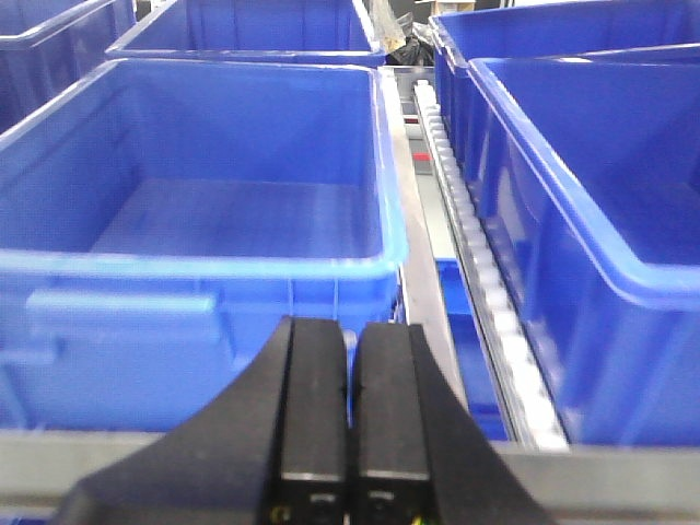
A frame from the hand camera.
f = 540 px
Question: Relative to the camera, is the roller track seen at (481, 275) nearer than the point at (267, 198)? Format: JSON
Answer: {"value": true}

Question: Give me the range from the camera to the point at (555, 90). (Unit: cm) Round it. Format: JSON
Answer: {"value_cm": 70}

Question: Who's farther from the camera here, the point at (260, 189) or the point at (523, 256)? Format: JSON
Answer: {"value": "point at (260, 189)"}

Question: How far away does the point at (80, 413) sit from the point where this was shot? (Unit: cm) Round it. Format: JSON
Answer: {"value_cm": 39}

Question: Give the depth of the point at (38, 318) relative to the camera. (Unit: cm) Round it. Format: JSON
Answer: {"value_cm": 32}

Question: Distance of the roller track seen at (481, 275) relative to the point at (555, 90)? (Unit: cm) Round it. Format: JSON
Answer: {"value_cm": 28}

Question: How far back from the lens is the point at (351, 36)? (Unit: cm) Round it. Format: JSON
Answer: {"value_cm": 101}

